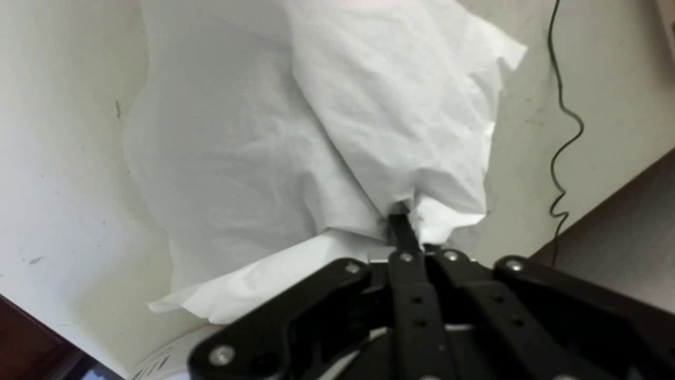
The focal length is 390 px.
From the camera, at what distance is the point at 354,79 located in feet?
0.512

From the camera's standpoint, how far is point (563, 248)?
223mm

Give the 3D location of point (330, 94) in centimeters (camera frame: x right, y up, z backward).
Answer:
(-0.4, 4.1, -16.0)

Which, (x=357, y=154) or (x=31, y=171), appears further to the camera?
(x=31, y=171)

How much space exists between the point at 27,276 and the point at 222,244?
0.151m

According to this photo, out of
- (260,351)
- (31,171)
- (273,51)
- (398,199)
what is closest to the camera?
(260,351)

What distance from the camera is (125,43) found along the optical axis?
0.201 metres

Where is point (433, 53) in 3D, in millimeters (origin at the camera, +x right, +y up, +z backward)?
(37, 55, -153)

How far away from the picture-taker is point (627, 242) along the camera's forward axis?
0.713 feet

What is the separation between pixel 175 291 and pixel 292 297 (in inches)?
6.53

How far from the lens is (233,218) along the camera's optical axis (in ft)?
0.708

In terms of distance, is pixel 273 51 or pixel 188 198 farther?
pixel 188 198

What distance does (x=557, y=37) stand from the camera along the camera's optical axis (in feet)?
0.595

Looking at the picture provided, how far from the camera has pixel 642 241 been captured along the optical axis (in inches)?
8.46

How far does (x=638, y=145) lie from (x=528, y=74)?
0.220ft

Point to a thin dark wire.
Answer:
[581,126]

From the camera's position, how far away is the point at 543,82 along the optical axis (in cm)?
18.9

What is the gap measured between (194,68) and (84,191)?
108 millimetres

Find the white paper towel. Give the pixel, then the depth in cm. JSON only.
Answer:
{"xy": [285, 159], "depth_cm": 18.7}
